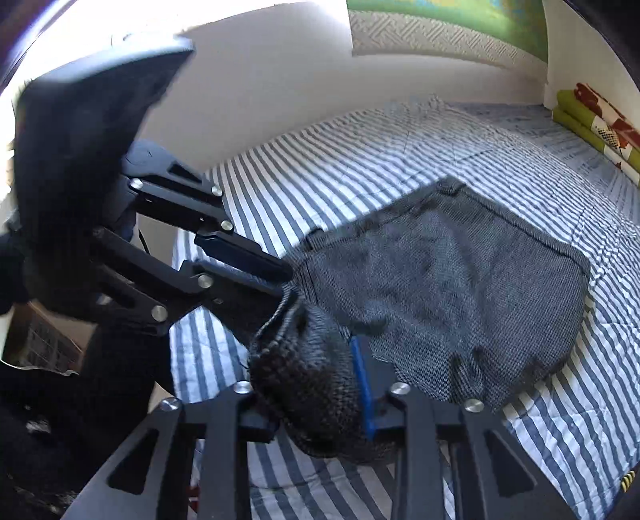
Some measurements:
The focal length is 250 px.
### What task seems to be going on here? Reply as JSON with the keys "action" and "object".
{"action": "folding or handling", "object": "dark grey garment"}

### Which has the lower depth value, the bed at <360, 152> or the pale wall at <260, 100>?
bed

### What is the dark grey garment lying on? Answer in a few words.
A striped sheet

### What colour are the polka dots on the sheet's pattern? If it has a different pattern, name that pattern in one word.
Stripes

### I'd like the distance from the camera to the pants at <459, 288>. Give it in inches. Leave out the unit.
8.1

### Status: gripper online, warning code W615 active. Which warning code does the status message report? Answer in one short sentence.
The active warning code is W615.

